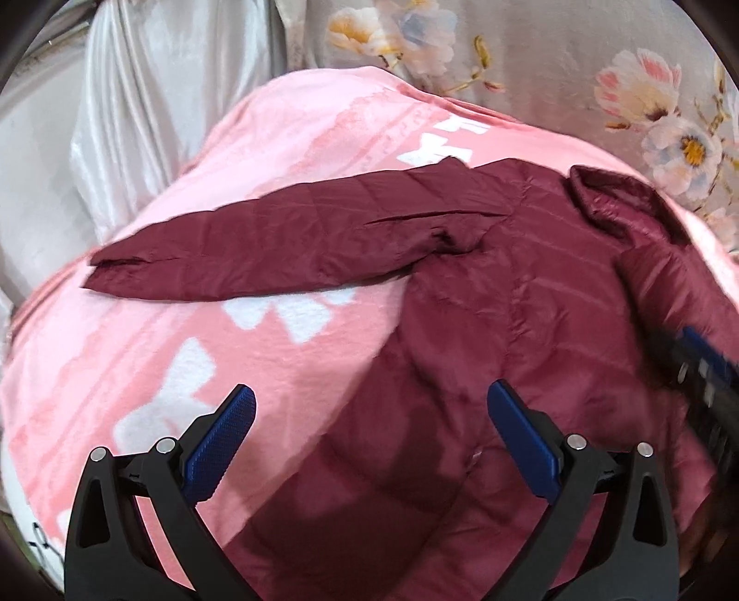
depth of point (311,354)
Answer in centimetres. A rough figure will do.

19

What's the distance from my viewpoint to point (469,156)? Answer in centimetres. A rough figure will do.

37

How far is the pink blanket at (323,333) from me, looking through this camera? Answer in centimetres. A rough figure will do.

20

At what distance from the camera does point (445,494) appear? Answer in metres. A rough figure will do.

0.12

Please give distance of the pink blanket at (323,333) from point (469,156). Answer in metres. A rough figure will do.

0.35

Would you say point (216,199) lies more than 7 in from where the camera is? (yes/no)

Yes.

